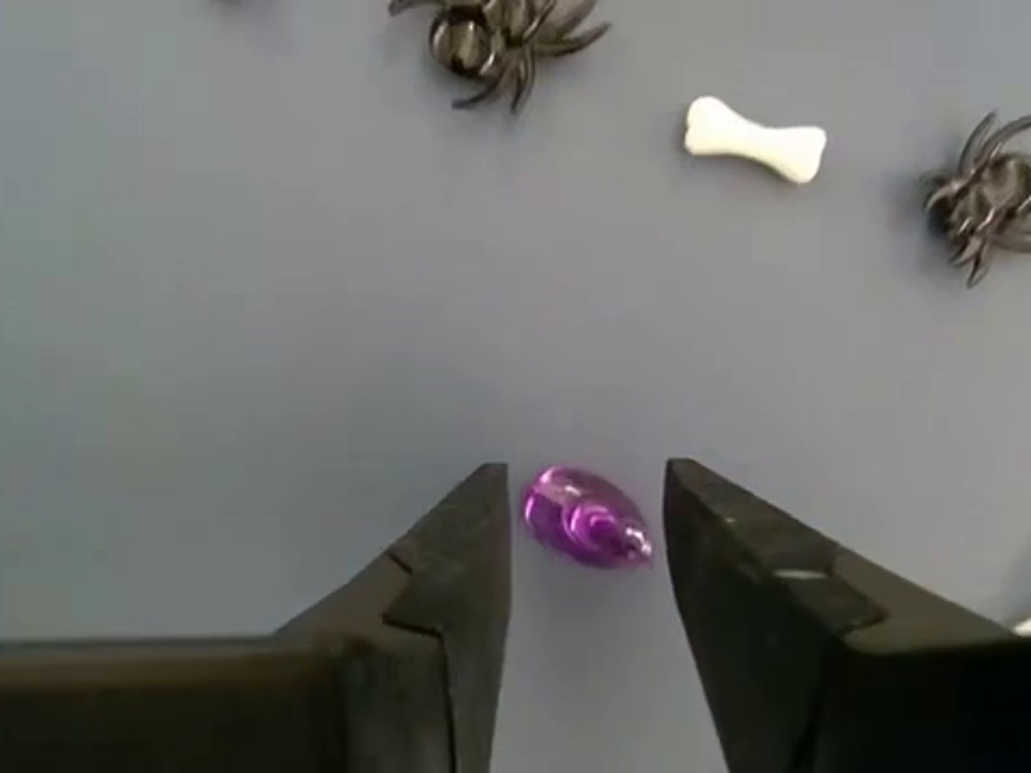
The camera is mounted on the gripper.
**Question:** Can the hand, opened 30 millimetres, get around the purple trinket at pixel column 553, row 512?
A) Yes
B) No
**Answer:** A

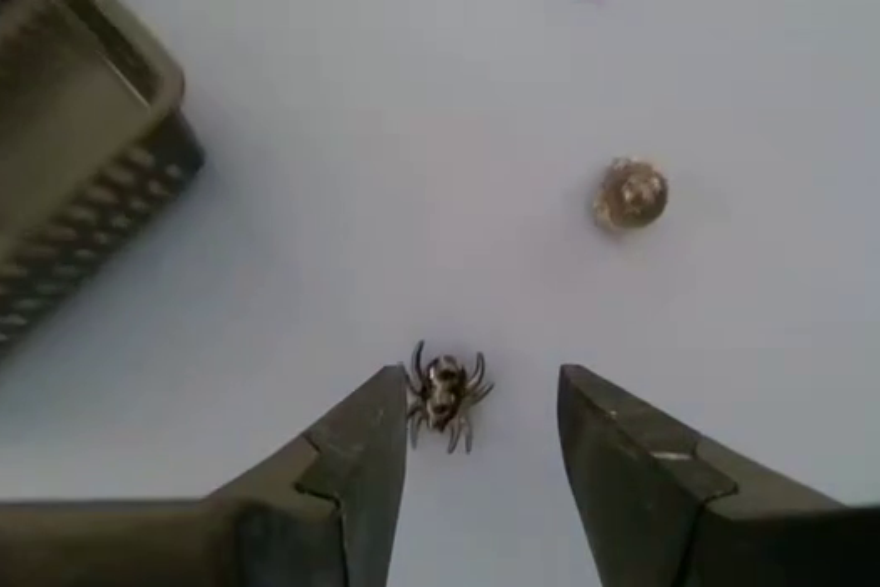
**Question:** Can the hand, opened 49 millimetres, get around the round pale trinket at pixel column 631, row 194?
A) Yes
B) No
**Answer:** A

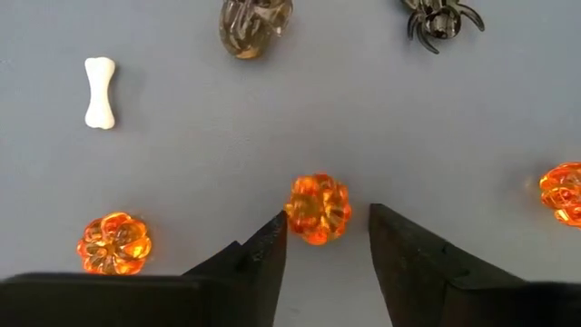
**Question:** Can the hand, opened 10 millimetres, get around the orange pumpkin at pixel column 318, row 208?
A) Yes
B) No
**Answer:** B

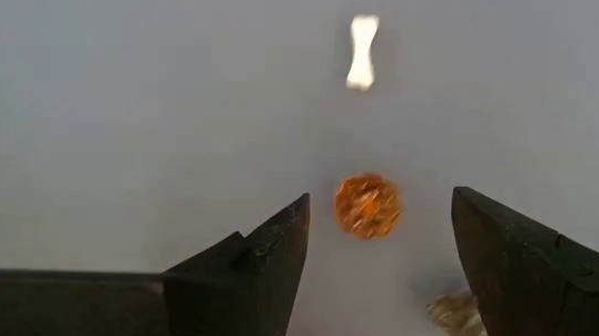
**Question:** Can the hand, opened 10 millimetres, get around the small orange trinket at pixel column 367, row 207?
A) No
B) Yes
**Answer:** A

